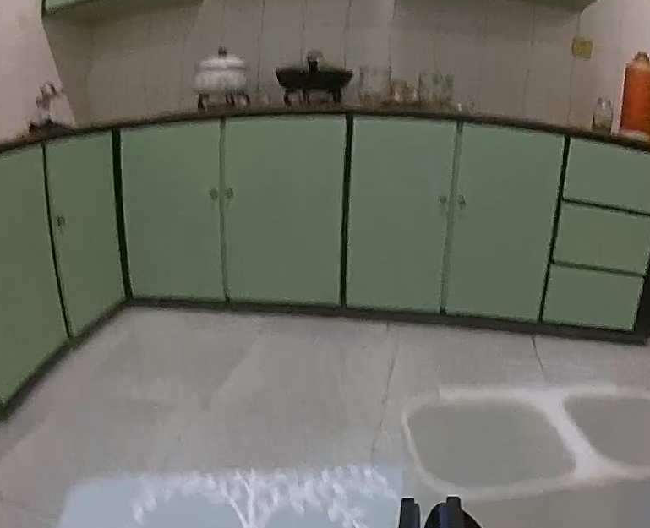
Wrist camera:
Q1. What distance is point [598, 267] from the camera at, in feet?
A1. 5.5 feet

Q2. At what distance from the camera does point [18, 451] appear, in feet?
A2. 3.8 feet

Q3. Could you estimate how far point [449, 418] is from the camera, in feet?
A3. 0.8 feet

